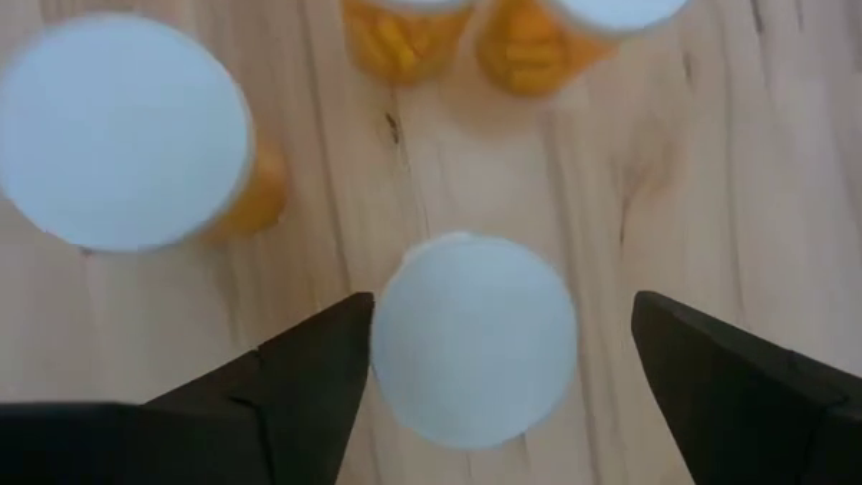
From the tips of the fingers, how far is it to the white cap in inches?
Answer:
0.6
